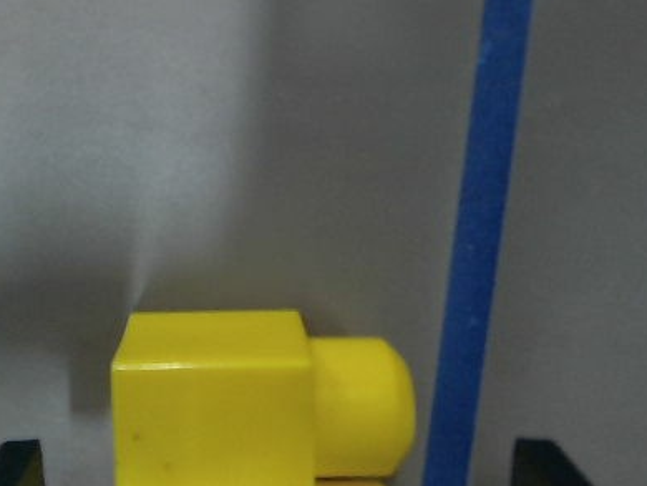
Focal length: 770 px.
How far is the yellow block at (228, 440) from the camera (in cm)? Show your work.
Real size ≈ 5.8 cm
Opposite edges: (115, 440), (413, 440)
Apparent size = 413 - 115 = 298 px
Depth = focal length * real size / apparent size = 770 * 5.8 / 298 = 15.0 cm
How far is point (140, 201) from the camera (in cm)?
16.6
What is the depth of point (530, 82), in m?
0.16
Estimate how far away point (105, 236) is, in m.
0.17
